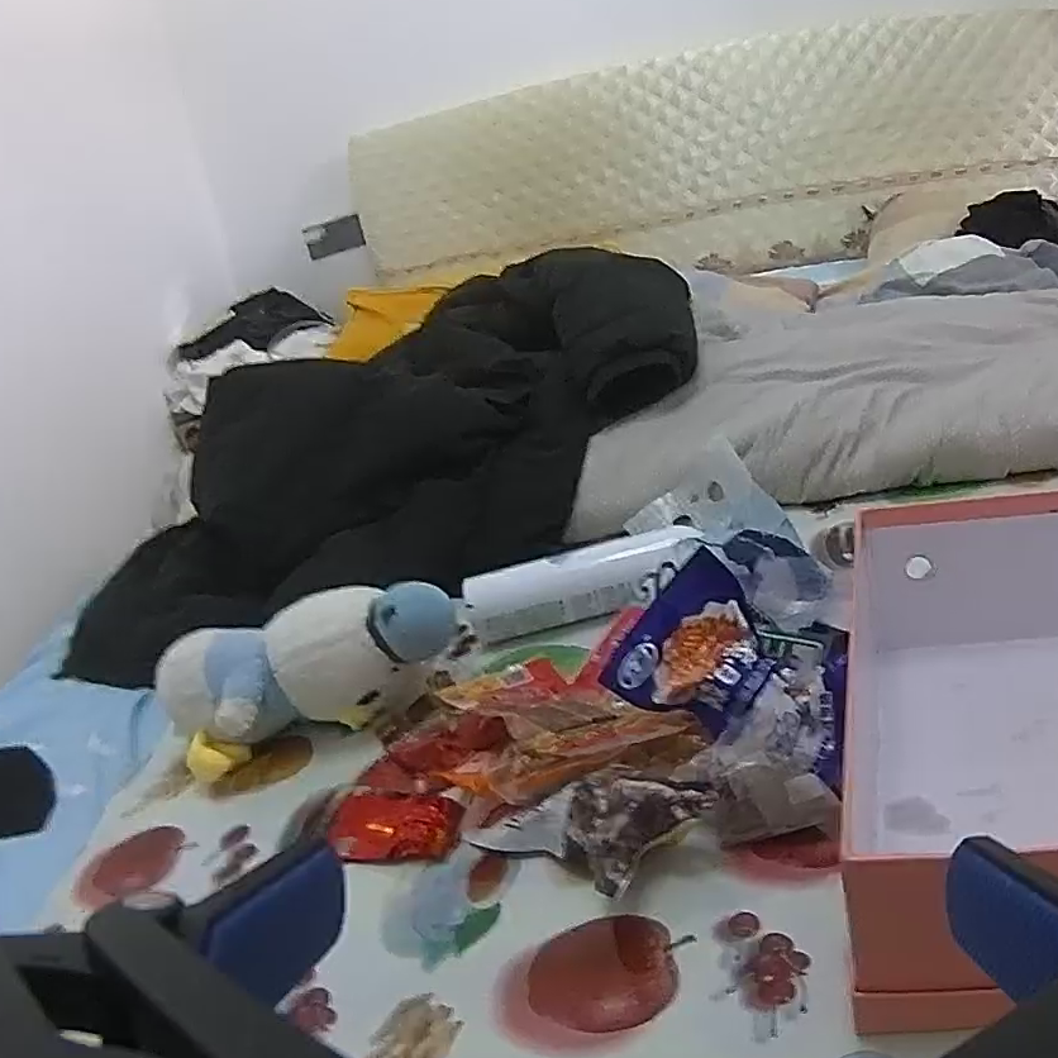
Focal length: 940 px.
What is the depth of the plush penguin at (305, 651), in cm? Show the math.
Actual size ≈ 9.8 cm
Opposite edges: (289, 605), (330, 722)
Size in pixels = √((330 − 289)² + (722 − 605)²) = 124 px
Distance = focal length × actual size ÷ size in pixels = 940 × 9.8 ÷ 124 = 74.3 cm
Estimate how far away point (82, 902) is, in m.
0.594
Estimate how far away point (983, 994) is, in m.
0.369
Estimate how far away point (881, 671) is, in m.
0.654
